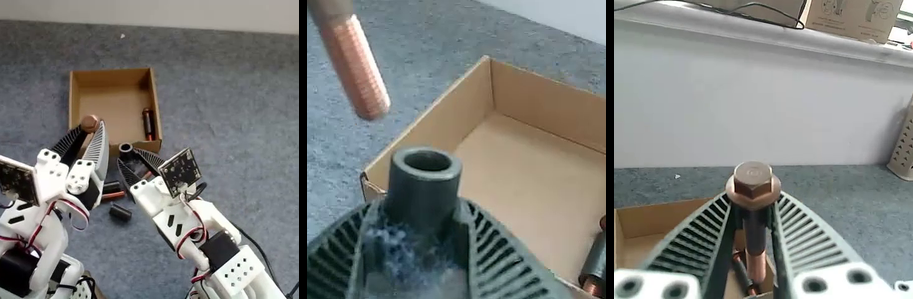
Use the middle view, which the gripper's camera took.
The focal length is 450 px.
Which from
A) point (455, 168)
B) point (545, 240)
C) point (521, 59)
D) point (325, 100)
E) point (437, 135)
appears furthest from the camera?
point (521, 59)

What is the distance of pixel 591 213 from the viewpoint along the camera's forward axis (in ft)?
1.020

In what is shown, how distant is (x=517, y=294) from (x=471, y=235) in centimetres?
2.1

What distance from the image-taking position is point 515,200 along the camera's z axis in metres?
0.317

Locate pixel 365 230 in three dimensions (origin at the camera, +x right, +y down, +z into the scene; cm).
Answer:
(-2.2, 2.0, 11.0)

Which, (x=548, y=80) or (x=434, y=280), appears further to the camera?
(x=548, y=80)

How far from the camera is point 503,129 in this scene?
36.9 cm

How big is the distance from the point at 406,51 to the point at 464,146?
164 mm

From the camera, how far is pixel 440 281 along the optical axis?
0.376 feet

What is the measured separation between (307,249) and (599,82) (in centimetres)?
38.0

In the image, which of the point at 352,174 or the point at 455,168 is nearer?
the point at 455,168

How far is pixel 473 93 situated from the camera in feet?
1.135

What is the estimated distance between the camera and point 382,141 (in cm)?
36.2

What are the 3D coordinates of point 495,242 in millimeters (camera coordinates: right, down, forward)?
(9, 21, 105)

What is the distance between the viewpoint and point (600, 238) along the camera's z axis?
280mm

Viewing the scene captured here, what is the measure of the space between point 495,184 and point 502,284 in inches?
9.23

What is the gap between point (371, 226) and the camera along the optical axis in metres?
0.111

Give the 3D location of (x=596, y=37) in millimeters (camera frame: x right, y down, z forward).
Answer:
(149, -120, 479)

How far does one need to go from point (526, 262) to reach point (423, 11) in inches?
18.83

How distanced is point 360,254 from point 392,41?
16.04 inches

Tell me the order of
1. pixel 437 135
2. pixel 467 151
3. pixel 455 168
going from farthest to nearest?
pixel 467 151, pixel 437 135, pixel 455 168

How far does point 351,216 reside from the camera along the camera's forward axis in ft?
0.369
